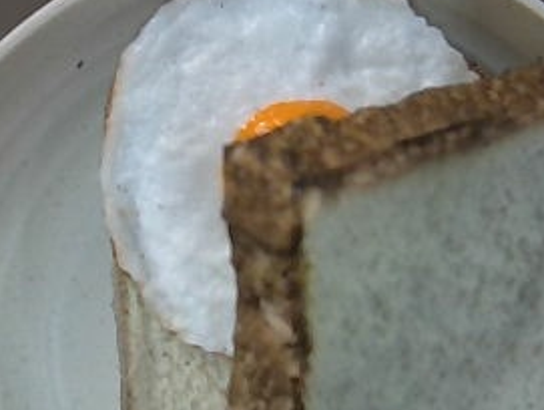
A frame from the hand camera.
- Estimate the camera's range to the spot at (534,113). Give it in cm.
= 16.0
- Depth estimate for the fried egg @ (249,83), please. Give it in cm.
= 20.3
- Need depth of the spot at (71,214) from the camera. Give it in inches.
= 8.7
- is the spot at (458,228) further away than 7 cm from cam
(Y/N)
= Y
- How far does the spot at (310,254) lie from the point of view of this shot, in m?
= 0.138
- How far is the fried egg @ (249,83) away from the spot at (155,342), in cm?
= 6.4
